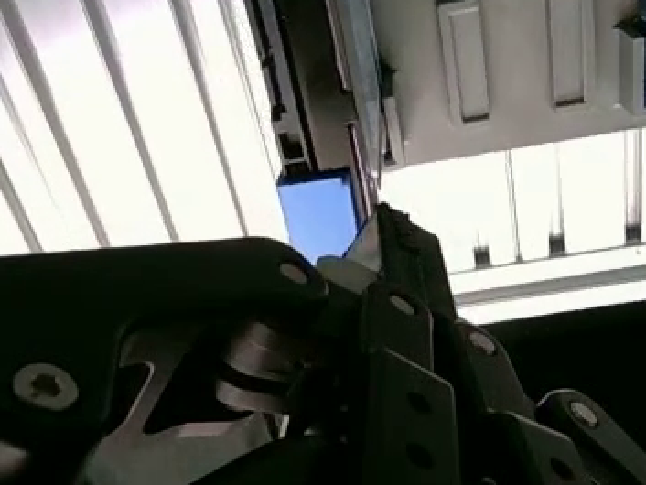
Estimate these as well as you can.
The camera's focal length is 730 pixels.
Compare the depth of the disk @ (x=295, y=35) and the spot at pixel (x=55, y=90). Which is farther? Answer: the spot at pixel (x=55, y=90)
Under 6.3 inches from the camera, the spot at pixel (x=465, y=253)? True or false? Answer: false
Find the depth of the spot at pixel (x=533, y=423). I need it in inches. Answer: approximately 3.8 inches
